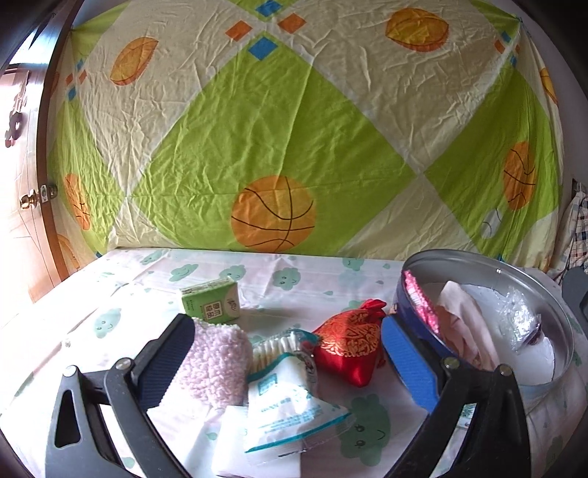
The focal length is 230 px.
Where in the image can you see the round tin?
(551, 319)

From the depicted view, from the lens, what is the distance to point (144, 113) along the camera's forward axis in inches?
12.08

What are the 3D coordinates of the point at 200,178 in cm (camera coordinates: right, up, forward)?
(-15.1, 12.6, 35.7)

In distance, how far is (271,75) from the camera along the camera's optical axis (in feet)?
0.89

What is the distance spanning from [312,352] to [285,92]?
0.35 metres

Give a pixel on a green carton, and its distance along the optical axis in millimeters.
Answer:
[211,306], 236 millimeters

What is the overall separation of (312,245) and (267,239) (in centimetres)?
8.5

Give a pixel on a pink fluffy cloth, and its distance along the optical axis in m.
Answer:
(215, 362), 0.140 m

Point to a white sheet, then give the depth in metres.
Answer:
[110, 305], 0.266 metres

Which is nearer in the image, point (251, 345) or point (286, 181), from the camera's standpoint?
point (251, 345)

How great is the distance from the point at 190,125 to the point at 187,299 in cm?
29.0

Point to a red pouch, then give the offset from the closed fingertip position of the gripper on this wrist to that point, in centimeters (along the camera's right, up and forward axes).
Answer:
(349,343), offset (5.5, -4.6, 5.0)

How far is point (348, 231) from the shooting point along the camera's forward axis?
391 millimetres

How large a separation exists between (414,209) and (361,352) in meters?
0.30

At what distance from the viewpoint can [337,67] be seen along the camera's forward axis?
10.00 inches

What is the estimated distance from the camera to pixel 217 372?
0.455ft

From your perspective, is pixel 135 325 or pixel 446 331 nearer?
pixel 446 331

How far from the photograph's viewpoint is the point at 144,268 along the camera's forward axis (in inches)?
15.23

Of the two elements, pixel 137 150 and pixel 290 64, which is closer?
pixel 290 64

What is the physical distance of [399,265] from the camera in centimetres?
38.3

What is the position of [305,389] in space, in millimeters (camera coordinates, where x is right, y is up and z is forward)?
(11, -85, 119)

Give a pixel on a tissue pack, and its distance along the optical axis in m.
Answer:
(290, 405), 0.115 m

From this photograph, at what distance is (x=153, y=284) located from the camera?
1.085 ft
